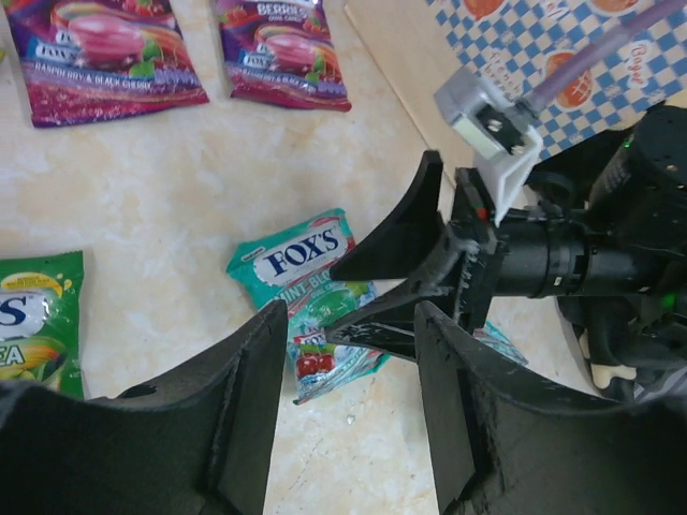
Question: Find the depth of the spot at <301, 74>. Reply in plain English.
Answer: The distance between the lens and the spot at <301, 74> is 41.7 cm.

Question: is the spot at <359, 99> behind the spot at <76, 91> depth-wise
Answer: yes

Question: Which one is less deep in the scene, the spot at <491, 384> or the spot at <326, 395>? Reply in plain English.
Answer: Looking at the spot at <491, 384> and the spot at <326, 395>, what sits nearer the lens is the spot at <491, 384>.

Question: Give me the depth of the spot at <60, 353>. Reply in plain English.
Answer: Seen from the camera, the spot at <60, 353> lies at a depth of 27.3 cm.

